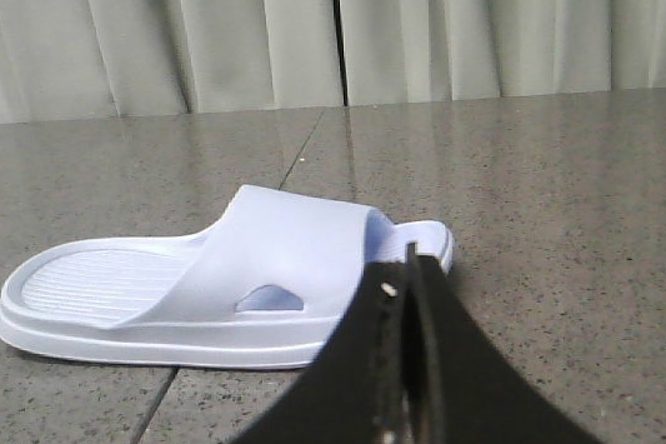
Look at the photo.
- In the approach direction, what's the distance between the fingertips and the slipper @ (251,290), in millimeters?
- 144 mm forward.
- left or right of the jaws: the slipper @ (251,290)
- I'm going with left.
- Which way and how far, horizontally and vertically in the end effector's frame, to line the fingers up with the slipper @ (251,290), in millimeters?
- The gripper should go 68 mm left and 96 mm down.
